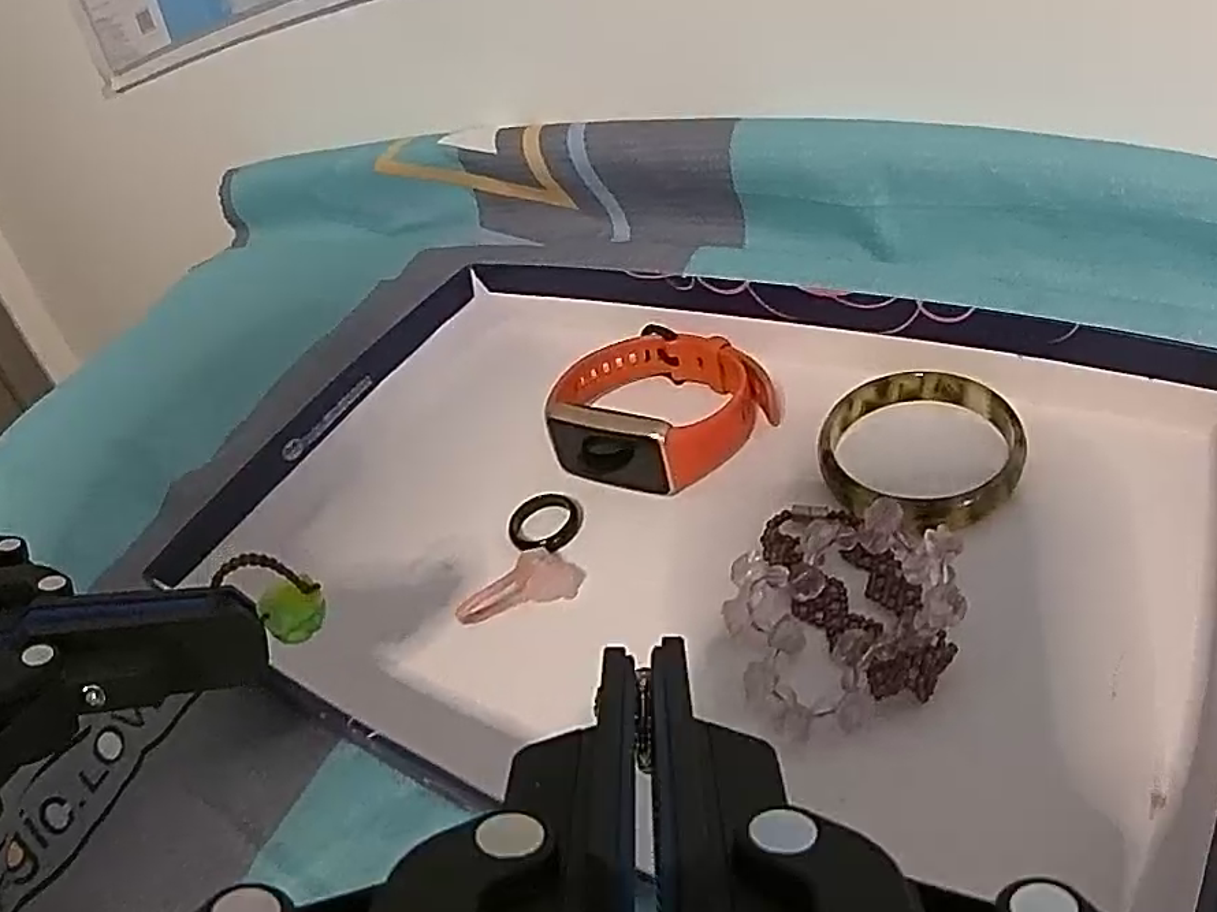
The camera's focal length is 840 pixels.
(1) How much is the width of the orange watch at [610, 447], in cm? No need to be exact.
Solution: about 7 cm
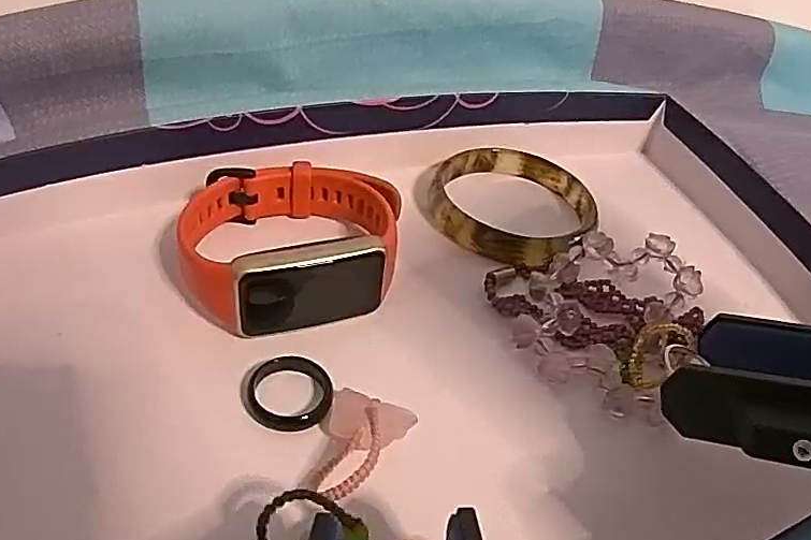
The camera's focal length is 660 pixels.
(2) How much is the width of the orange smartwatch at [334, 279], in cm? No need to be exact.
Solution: about 6 cm
